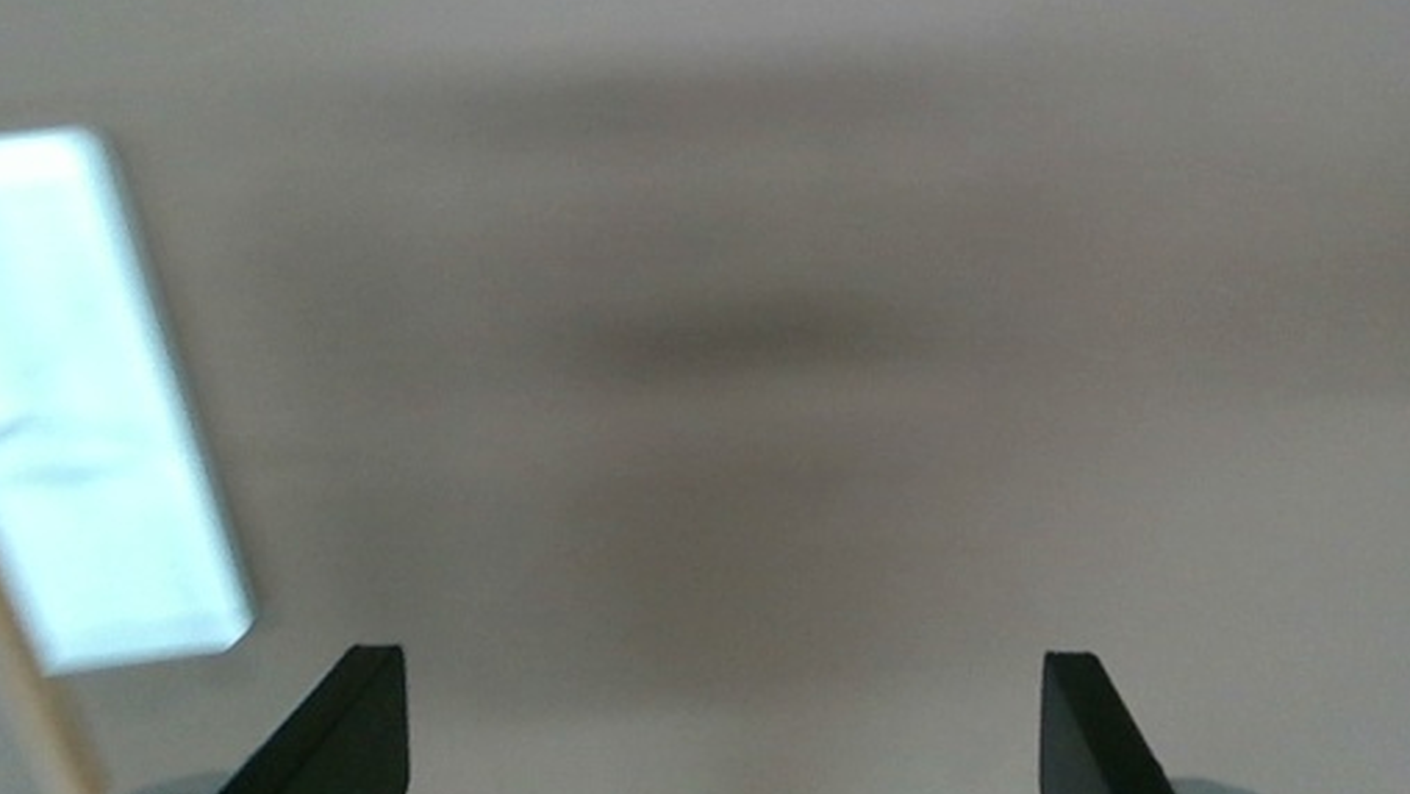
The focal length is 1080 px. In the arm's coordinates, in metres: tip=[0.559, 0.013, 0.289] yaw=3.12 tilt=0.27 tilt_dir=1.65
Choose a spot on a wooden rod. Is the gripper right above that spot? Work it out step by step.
Wooden rod: pixel (40, 706)
Going straight down, the gripper lands at: (749, 172)
Offset right in the image ≈ -0.253 m
Offset up in the image ≈ -0.154 m
Image right, in the arm's axes = (cos(yaw), sin(yaw)) = (cos(3.12), sin(3.12)) = (-1.000, 0.022)
Image up, in the arm's axes = (-sin(yaw), cos(yaw)) = (-0.022, -1.000)
Move = offset right · image right + offset up · image up = -0.253 · (-1.000, 0.022) + (-0.154) · (-0.022, -1.000) = (0.256, 0.148) m
Target = tip + move = (0.559, 0.013) + (0.256, 0.148) = (0.815, 0.161) m
Length of the move = √(0.256² + 0.148²) = 0.296 m
Lined up (within 0.02 m)? 0.296 ≥ 0.02, so no
